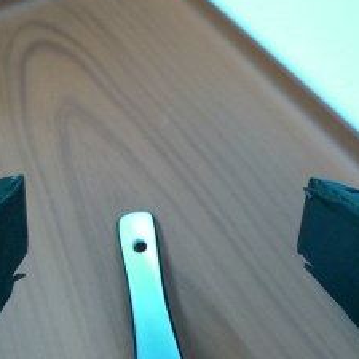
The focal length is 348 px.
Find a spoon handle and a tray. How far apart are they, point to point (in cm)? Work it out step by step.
Spoon handle: pixel (142, 294), depth ≈ 14.3 cm
Tray: pixel (110, 96), depth ≈ 21.2 cm
Gap in the image plane ≈ 9.7 cm
Depth gap = 21.2 - 14.3 = 6.9 cm
Distance = sqrt(gap in the image plane^2 + depth gap^2) = sqrt(9.7^2 + 6.9^2) = 11.9 cm
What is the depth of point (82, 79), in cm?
22.3
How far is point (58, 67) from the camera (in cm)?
23.1
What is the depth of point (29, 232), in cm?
17.0
